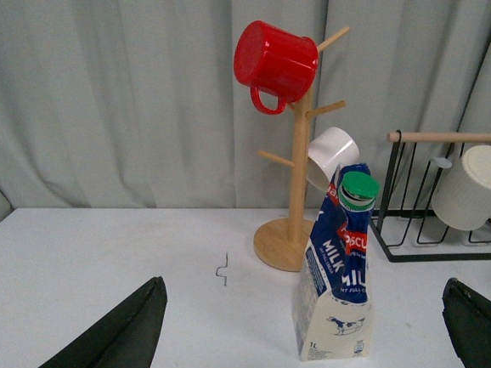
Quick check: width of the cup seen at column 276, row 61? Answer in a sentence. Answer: The width across the cup seen at column 276, row 61 works out to 9.1 centimetres.
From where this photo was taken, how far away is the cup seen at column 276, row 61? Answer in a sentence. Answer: The cup seen at column 276, row 61 has a depth from the camera of 34.4 centimetres.
